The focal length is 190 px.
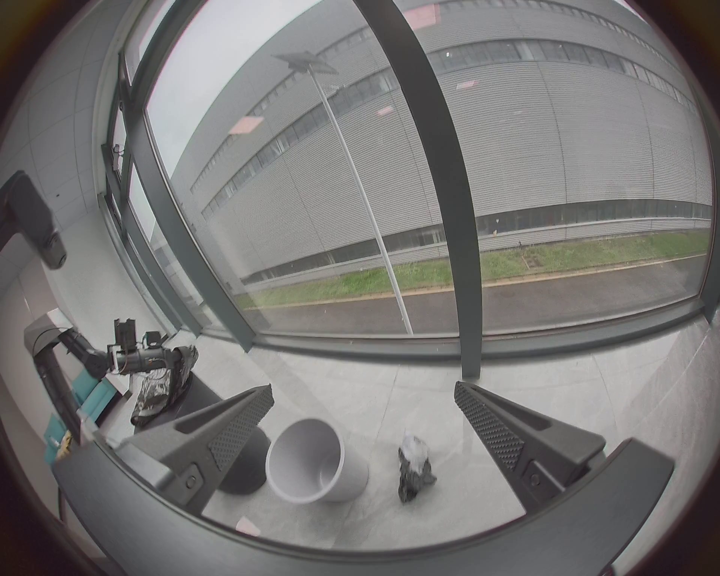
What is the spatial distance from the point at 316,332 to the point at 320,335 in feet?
0.083

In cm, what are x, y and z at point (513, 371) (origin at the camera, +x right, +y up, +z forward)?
(51.7, -27.8, 51.5)

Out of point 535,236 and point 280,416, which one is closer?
point 535,236

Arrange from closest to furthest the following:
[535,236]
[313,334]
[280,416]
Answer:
[535,236], [280,416], [313,334]

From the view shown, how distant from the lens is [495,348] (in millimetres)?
595

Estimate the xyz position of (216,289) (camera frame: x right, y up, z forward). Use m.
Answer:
(-0.912, -0.009, 1.063)

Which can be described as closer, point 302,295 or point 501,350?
point 501,350

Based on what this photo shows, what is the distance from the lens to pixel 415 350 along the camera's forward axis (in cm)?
72.4

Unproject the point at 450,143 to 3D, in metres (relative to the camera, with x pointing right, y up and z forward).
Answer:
(0.165, 0.263, 0.281)

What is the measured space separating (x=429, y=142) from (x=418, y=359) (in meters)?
0.696

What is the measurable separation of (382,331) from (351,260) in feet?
1.149

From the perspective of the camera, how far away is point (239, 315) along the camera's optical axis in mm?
1192

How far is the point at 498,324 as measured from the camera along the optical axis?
620 mm

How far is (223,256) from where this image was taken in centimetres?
91.2

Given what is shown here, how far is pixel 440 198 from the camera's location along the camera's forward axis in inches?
13.67

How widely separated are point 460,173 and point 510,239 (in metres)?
0.304

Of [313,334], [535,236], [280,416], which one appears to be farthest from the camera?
[313,334]

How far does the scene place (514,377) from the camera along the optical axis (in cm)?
49.7

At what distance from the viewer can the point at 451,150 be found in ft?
0.947

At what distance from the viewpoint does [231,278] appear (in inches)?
39.06

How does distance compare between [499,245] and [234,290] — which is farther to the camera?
[234,290]

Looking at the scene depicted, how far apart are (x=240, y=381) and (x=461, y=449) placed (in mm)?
1168

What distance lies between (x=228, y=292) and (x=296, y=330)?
0.525 meters
